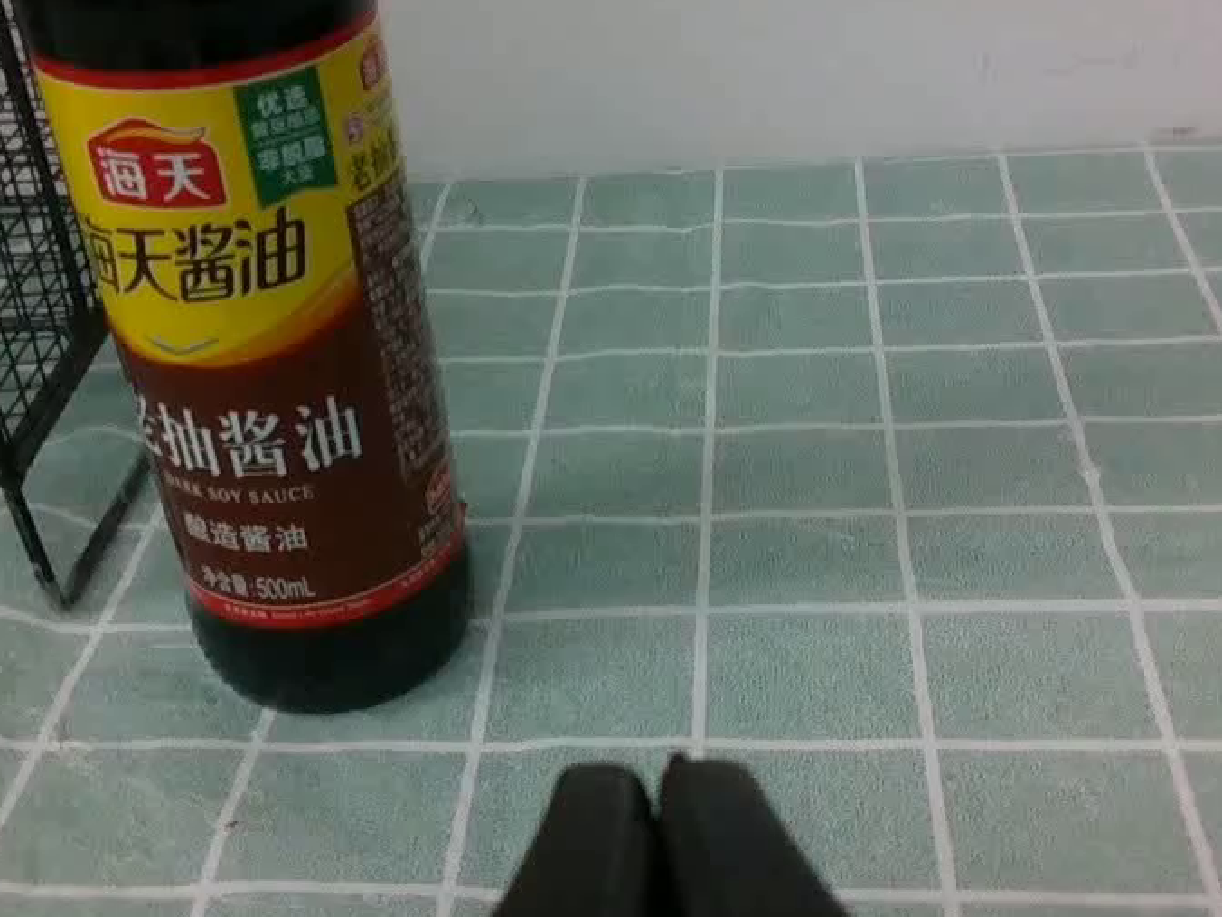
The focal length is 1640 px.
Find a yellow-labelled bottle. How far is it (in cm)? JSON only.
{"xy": [248, 248], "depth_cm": 27.0}
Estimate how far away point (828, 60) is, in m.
0.553
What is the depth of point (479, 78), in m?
0.567
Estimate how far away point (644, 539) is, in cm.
40.1
